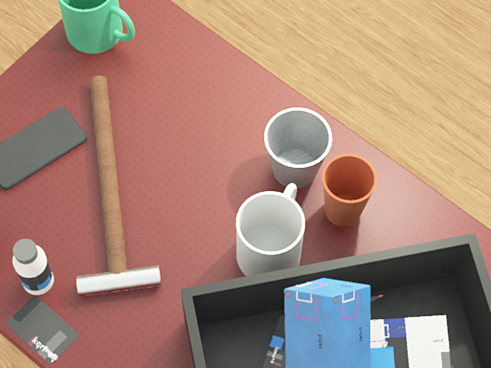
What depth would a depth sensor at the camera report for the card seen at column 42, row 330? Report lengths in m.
1.52 m
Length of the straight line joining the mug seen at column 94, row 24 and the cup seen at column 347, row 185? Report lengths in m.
0.43 m
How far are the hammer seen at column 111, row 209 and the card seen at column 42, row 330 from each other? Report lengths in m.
0.19 m
